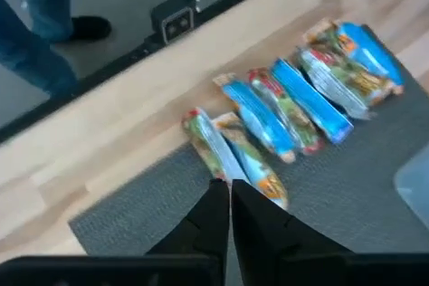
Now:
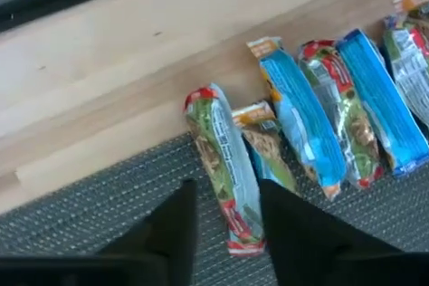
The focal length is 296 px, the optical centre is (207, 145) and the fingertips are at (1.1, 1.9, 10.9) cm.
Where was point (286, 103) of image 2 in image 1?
[244, 109]
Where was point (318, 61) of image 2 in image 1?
[257, 80]
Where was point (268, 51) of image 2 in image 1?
[226, 81]
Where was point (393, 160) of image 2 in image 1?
[326, 132]
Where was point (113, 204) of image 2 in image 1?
[149, 195]
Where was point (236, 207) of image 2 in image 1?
[226, 177]
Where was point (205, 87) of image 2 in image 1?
[192, 110]
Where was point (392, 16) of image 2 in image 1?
[299, 46]
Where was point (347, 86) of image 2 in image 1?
[279, 91]
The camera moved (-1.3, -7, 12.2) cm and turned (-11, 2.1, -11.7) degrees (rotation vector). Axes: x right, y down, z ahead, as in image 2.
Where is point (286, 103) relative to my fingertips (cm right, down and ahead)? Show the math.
In image 1: (244, 109)
Lens distortion: small
With the camera's turn undone = (244, 109) rotated by (11, -2.1, 11.7) degrees = (247, 58)
Shift in y = 58 - 103 = -45 px
Pixels from centre = 58 - 145 = -87 px
Depth = (focal length · move down - pixels from centre · move ahead) / shift = (296 · (-7) - (-87) · 12.2) / (-45) = (-2072 - (-1061.4)) / (-45) = -1010.6 / (-45) = 22.5 cm
Right of the camera = (x - centre x) · depth / focal length = (286 - 207) · 22.5 / 296 = 6.0 cm
Down from the camera = (y - centre y) · depth / focal length = (103 - 145) · 22.5 / 296 = -3.2 cm
From the fingertips = (right, down, depth) - fingertips = (6.0, -3.2, 22.5) - (1.1, 1.9, 10.9) = (4.9, -5.1, 11.6) cm
Would the fingertips close on that exact spot? no
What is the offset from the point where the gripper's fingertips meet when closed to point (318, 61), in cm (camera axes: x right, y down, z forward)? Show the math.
In image 1: (257, 80)
Lens distortion: small
With the camera's turn undone = (257, 80) rotated by (11, -2.1, 11.7) degrees = (267, 29)
Shift in x = 267 - 318 = -51 px
Pixels from centre = 267 - 207 = 60 px
Depth = (focal length · move right - pixels from centre · move ahead) / shift = (296 · (-1.3) - 60 · 12.2) / (-51) = (-384.8 - 732) / (-51) = -1116.8 / (-51) = 21.9 cm
Right of the camera = (x - centre x) · depth / focal length = (318 - 207) · 21.9 / 296 = 8.2 cm
Down from the camera = (y - centre y) · depth / focal length = (61 - 145) · 21.9 / 296 = -6.2 cm
From the fingertips = (right, down, depth) - fingertips = (8.2, -6.2, 21.9) - (1.1, 1.9, 10.9) = (7.1, -8.1, 11.0) cm
Would the fingertips close on that exact spot? no
